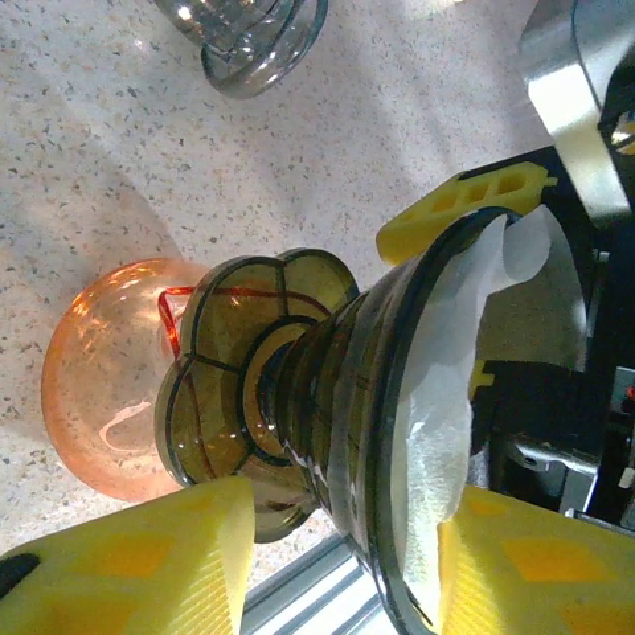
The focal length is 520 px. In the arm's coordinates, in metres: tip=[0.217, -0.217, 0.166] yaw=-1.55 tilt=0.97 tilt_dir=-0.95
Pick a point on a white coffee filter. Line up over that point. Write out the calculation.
White coffee filter: at (450, 396)
Where the gripper would land: (149, 447)
Offset right in the image ≈ 0.004 m
Offset up in the image ≈ 0.022 m
Image right, in the arm's axes = (cos(yaw), sin(yaw)) = (cos(-1.55), sin(-1.55)) = (0.021, -1.000)
Image up, in the arm's axes = (-sin(yaw), cos(yaw)) = (1.000, 0.021)
Move = offset right × image right + offset up × image up = 0.004 × (0.021, -1.000) + 0.022 × (1.000, 0.021) = (0.022, -0.004) m
Target = tip + move = (0.217, -0.217) + (0.022, -0.004) = (0.239, -0.221) m
Length of the move = √(0.022² + (-0.004)²) = 0.022 m
Lined up before the move (within 0.02 m)? 0.022 ≥ 0.02, so no
